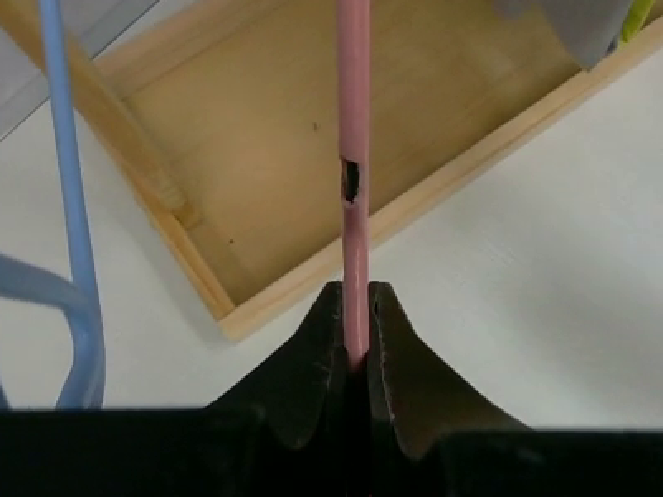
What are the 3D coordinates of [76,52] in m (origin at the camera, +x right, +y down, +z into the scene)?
(-0.105, -0.081, 0.265)

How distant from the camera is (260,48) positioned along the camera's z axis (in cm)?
54.0

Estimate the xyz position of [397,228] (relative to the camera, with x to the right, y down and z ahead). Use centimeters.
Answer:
(5.1, -1.6, 49.7)

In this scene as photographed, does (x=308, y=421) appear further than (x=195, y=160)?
No

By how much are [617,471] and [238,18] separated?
54.2 centimetres

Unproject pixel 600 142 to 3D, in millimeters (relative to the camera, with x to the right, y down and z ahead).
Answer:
(227, -89, 532)

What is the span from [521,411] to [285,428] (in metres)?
0.457

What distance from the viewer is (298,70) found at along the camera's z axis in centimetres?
53.8

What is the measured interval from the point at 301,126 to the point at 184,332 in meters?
0.189

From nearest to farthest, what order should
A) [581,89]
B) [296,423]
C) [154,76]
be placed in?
[296,423]
[581,89]
[154,76]

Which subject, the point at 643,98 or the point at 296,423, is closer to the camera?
the point at 296,423

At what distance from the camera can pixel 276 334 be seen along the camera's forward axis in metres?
0.502

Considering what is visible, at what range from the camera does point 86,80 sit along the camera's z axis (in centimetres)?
27.4

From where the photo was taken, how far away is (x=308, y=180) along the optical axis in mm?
519

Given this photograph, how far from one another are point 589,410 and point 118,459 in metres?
0.515

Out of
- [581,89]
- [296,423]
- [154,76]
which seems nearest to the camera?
[296,423]

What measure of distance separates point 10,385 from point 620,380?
18.29 inches

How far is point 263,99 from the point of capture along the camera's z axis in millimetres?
532

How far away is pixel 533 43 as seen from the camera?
0.543m

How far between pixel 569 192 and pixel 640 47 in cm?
12.7

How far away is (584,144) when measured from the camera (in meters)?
0.532

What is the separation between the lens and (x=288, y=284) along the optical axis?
1.504 feet
